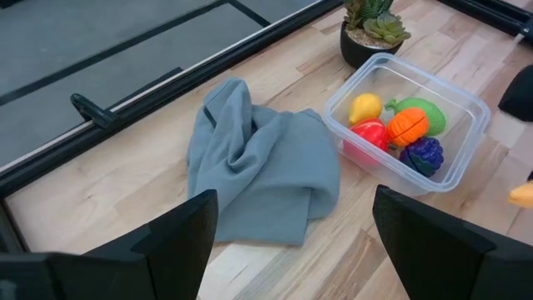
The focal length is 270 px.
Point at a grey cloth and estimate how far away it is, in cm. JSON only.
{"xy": [259, 162], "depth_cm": 28.3}
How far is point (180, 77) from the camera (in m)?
0.422
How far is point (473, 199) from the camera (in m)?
0.351
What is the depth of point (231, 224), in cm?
29.4
